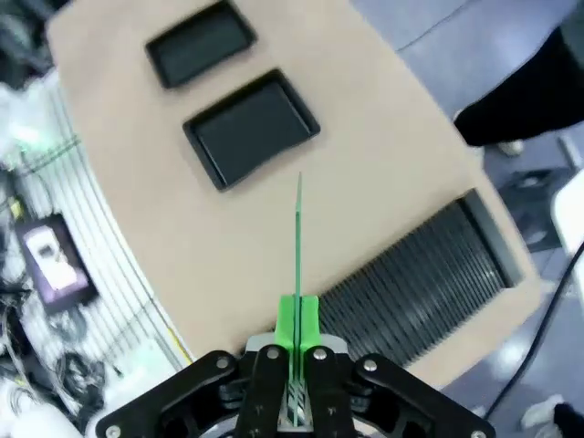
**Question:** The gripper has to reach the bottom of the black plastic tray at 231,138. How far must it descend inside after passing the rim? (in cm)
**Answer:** 2.8 centimeters

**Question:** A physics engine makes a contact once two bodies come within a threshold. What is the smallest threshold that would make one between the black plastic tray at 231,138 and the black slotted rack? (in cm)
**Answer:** 21.2 centimeters

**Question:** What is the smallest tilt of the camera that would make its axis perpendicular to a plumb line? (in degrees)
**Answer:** 85 deg

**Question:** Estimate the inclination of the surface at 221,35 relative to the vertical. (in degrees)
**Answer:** 90 deg

